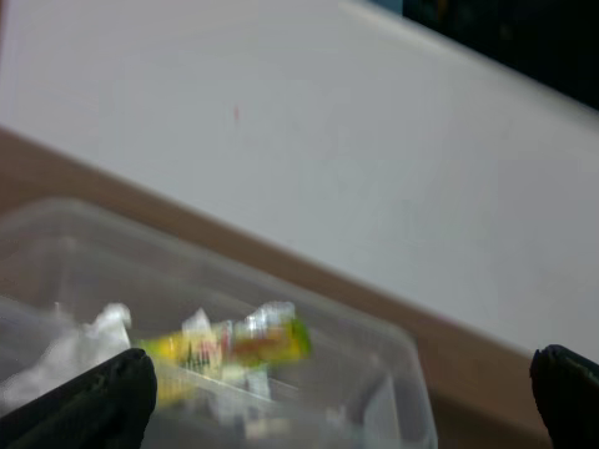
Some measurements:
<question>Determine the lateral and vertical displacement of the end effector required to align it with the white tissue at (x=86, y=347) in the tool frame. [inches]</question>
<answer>Move 5.5 in left and 3.3 in down.</answer>
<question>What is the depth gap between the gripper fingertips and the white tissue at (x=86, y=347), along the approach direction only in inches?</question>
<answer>That'd be 3.8 in.</answer>
